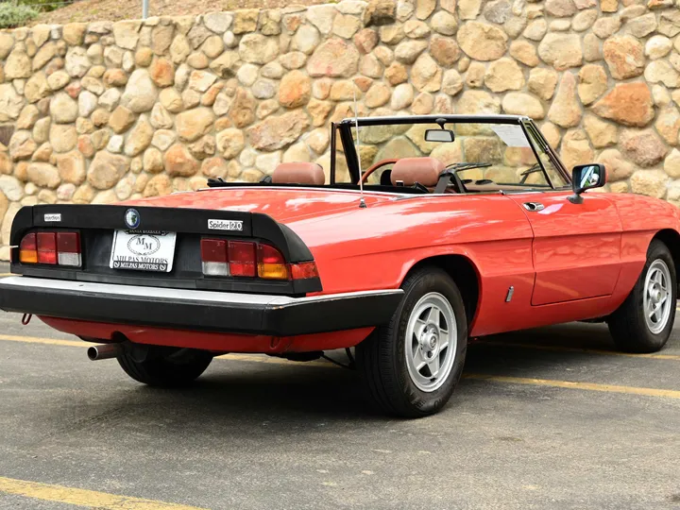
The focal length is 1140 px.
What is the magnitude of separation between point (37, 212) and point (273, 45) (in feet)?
25.2

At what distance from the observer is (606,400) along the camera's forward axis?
5.39 meters

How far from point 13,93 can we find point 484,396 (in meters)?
9.95

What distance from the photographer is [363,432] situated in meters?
4.76

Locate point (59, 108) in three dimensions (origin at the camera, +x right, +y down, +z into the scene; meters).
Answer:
(-3.33, -1.74, 13.59)

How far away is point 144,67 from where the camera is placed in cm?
1316

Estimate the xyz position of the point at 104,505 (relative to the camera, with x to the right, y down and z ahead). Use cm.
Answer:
(-76, 81, 370)

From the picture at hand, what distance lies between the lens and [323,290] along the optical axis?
450 centimetres

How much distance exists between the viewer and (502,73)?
11305 mm

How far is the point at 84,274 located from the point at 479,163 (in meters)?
2.27

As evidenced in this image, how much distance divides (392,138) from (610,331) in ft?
5.79

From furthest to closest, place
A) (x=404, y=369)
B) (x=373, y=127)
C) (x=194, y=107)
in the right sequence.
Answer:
(x=194, y=107) > (x=373, y=127) > (x=404, y=369)

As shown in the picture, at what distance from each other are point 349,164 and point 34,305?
238 cm

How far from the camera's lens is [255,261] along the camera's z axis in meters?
4.47

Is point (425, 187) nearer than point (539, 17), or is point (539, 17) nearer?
point (425, 187)

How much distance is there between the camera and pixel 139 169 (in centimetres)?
1312

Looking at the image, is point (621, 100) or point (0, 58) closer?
point (621, 100)

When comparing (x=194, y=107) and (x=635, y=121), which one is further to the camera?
(x=194, y=107)

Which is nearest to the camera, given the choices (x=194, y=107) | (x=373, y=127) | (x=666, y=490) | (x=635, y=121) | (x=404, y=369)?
(x=666, y=490)

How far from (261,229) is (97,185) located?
30.4 ft

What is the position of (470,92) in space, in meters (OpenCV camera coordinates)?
(1.31, -1.63, 11.45)

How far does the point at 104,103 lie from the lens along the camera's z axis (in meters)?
13.3

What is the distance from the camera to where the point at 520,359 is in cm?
666
